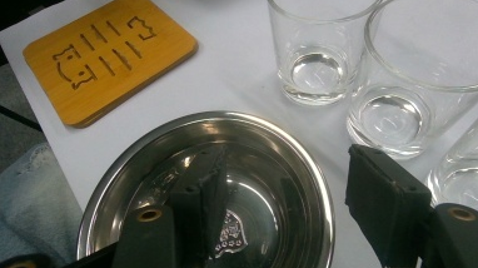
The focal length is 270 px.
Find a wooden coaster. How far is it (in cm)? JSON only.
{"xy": [100, 56], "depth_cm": 26.9}
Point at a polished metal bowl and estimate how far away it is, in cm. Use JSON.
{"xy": [275, 241], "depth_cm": 17.6}
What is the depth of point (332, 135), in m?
0.213
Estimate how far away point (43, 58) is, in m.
0.276
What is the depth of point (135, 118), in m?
0.238
